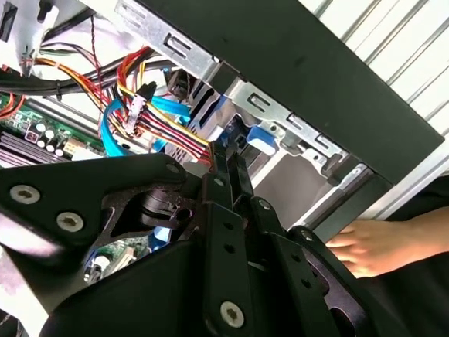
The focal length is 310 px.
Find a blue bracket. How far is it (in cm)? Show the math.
Location: (254, 143)
Edges: (248, 132), (276, 148)
Apparent size = √((276 - 248)² + (148 - 132)²) = 32 px
Actual size ≈ 1.8 cm
Depth = focal length × actual size / apparent size = 310 × 1.8 / 32 = 17.4 cm
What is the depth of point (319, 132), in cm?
16.1
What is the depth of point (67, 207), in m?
0.073
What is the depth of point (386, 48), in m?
0.311
